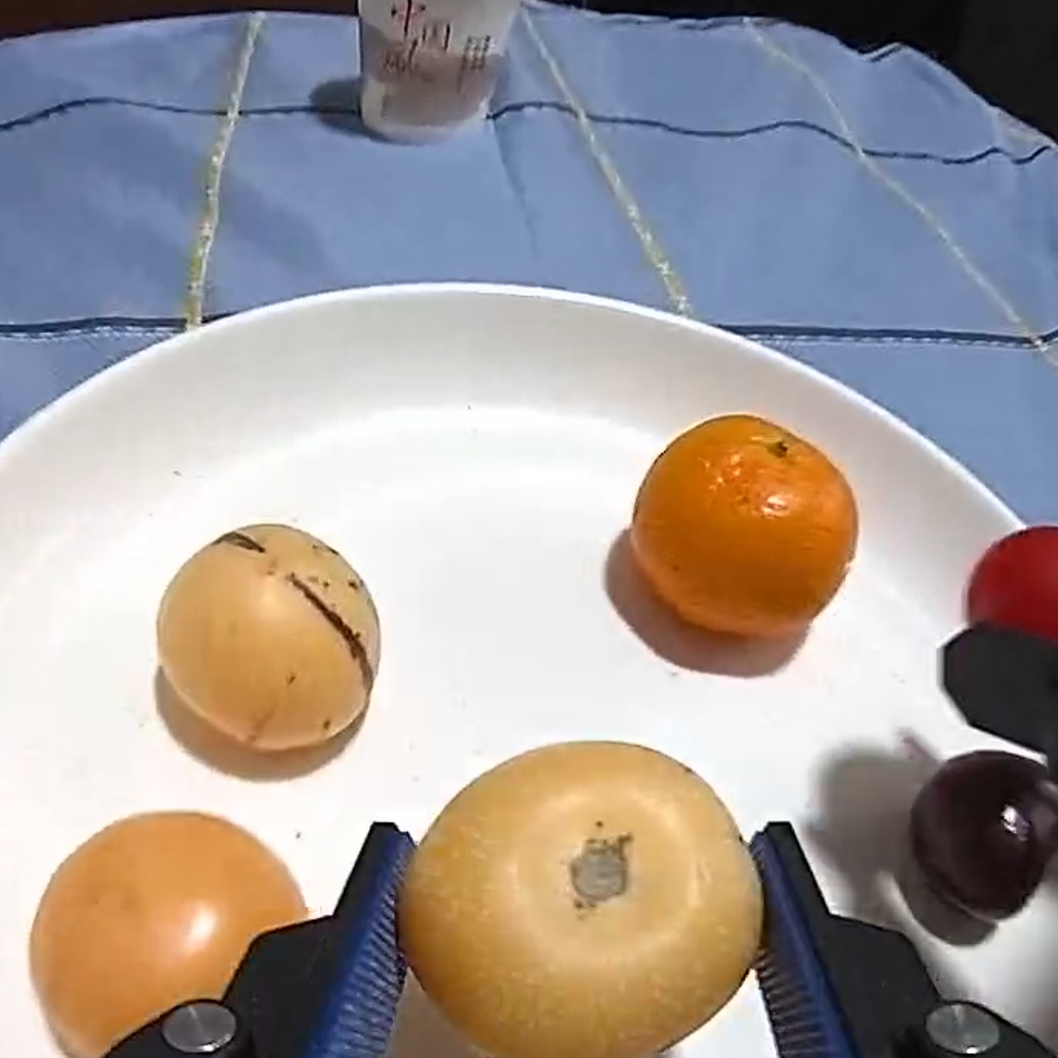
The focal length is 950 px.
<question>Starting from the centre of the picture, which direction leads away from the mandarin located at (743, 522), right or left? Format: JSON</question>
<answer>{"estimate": "left"}</answer>
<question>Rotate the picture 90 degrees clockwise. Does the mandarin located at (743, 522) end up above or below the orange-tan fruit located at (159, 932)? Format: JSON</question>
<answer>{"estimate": "below"}</answer>
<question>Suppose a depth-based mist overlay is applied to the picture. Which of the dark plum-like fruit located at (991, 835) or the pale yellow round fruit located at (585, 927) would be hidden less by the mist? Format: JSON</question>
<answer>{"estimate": "the pale yellow round fruit"}</answer>
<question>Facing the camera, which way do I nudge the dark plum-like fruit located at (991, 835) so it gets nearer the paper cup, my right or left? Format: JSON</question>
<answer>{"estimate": "right"}</answer>
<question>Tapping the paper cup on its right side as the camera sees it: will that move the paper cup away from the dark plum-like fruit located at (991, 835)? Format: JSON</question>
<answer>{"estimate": "yes"}</answer>
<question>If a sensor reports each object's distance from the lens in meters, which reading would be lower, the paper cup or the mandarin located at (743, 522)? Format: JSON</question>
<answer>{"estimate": "the mandarin"}</answer>
